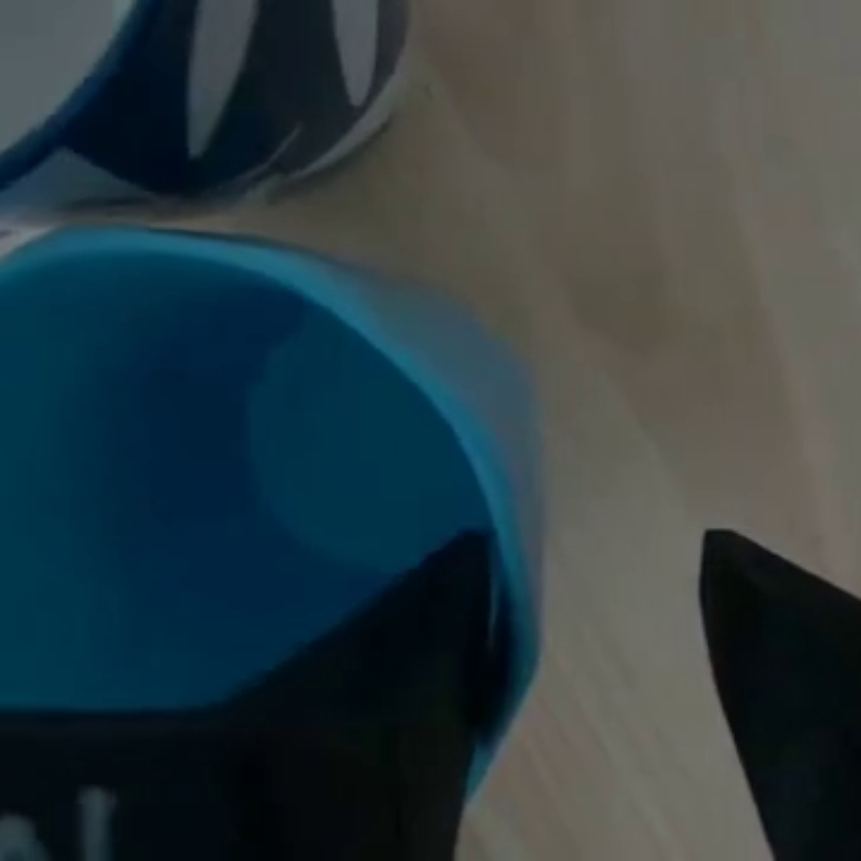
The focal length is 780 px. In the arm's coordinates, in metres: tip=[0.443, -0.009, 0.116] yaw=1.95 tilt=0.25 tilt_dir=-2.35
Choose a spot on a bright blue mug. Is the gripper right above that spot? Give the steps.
Bright blue mug: pixel (151, 479)
Spot straight below the gripper: (615, 484)
Error right in the picture: about -0.084 m
Error up in the picture: about 0.008 m
Picture right, in the arm's axes = (cos(yaw), sin(yaw)) = (cos(1.95), sin(1.95)) = (-0.370, 0.929)
Picture up, in the arm's axes = (-sin(yaw), cos(yaw)) = (-0.929, -0.370)
Move = error right * picture right + error up * picture up = -0.084 * (-0.370, 0.929) + 0.008 * (-0.929, -0.370) = (0.024, -0.081) m
Goal = tip + move = (0.443, -0.009) + (0.024, -0.081) = (0.467, -0.090) m
Length of the move = sqrt(0.024^2 + (-0.081)^2) = 0.084 m
Lined up (within 0.02 m)? 0.084 >= 0.02, so no
